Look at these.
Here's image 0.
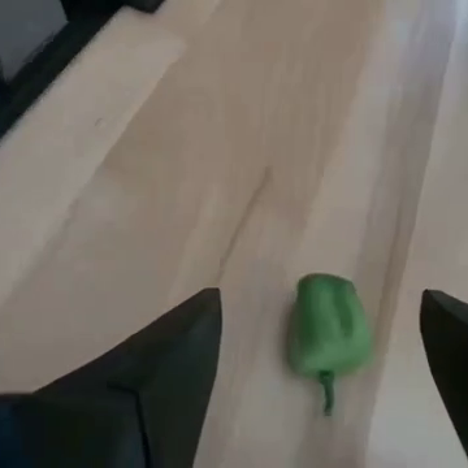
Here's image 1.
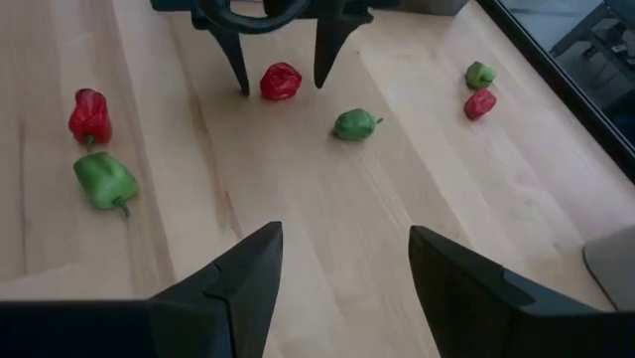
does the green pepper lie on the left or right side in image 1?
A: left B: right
A
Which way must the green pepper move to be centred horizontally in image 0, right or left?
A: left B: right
A
